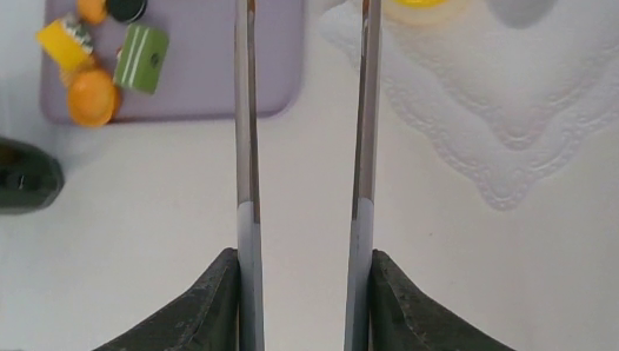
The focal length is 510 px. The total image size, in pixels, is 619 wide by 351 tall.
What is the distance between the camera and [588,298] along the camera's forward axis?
0.409 meters

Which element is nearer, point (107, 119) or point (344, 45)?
point (344, 45)

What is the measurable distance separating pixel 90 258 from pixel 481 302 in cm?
40.5

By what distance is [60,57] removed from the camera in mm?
538

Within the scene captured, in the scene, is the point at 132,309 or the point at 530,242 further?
the point at 132,309

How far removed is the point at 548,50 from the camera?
1.036 ft

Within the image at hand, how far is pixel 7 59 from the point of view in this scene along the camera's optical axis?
61.0 centimetres

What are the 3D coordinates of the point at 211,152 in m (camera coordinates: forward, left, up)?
(0.520, 0.100, 0.023)

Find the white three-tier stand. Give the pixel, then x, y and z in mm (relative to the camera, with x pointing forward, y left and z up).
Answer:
[539, 94], at (314, -142, 50)

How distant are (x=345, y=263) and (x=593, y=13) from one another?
278 mm

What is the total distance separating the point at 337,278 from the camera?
1.542 feet

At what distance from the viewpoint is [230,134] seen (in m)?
0.516

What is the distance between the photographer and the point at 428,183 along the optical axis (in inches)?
17.94

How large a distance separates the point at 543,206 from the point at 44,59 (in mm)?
551

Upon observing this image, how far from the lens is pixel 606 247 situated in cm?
41.0

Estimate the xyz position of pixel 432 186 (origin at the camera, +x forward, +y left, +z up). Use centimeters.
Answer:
(45.5, -11.0, -1.0)

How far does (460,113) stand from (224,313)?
1.267ft

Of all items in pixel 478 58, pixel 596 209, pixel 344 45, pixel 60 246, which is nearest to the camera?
pixel 478 58
